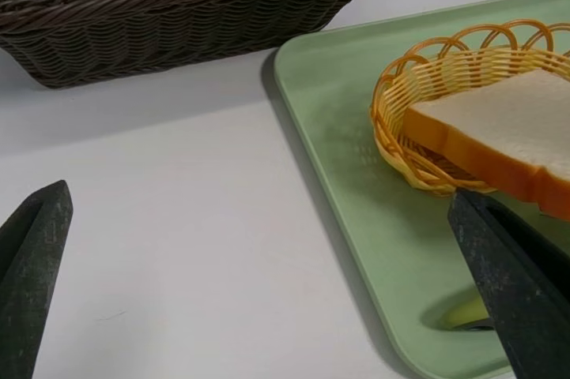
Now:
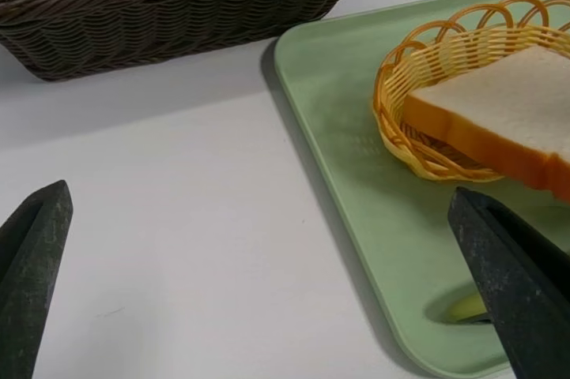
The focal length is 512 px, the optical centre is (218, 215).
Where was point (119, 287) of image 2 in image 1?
[120, 291]
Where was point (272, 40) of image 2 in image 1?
[272, 50]
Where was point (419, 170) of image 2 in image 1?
[411, 179]
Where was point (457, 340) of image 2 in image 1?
[452, 347]
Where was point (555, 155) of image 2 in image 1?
[543, 169]
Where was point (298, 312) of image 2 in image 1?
[296, 317]
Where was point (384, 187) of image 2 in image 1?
[381, 195]
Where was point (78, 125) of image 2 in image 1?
[81, 132]
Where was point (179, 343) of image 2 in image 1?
[178, 346]
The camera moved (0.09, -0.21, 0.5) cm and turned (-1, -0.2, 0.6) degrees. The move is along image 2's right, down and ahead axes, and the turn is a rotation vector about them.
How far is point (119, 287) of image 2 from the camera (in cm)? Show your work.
Same point in image 1: (120, 291)
Lens distortion: small
With the camera's turn undone = (120, 291) rotated by (1, 0.2, -0.6) degrees = (123, 283)
Parallax in x = 123 - 119 = 4 px, too small to triangulate
Estimated depth ~ 30.0 cm
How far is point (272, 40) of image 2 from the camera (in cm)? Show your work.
Same point in image 1: (272, 50)
Lens distortion: small
With the camera's turn undone = (272, 50) rotated by (1, 0.2, -0.6) degrees = (272, 39)
Parallax in y = 39 - 40 = -1 px, too small to triangulate
Estimated depth ~ 39.1 cm
